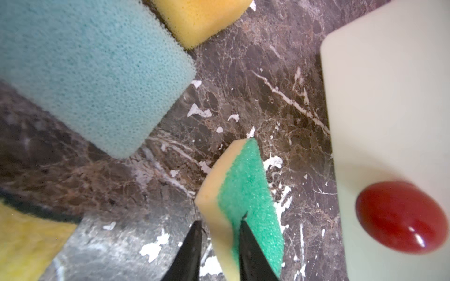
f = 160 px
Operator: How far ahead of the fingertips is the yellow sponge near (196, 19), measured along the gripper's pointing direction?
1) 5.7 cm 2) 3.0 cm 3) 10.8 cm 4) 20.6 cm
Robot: 1) 5.7 cm
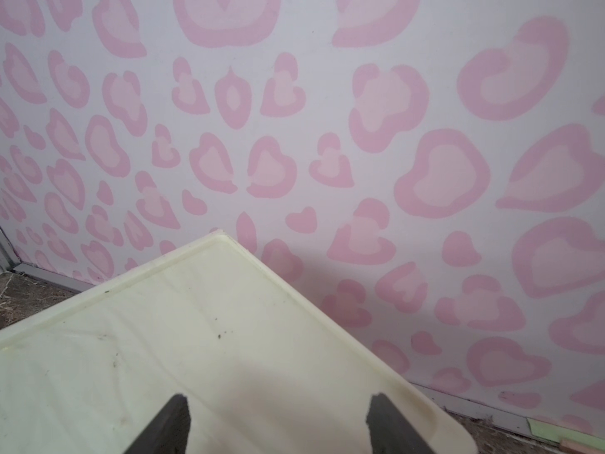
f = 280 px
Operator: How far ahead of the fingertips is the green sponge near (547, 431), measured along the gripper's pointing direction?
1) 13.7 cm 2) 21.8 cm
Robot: 1) 13.7 cm
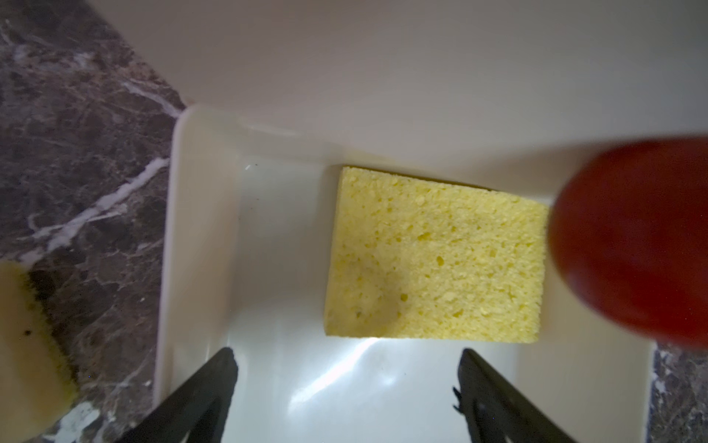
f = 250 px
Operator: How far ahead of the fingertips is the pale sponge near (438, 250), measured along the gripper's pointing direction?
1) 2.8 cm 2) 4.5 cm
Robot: 2) 4.5 cm
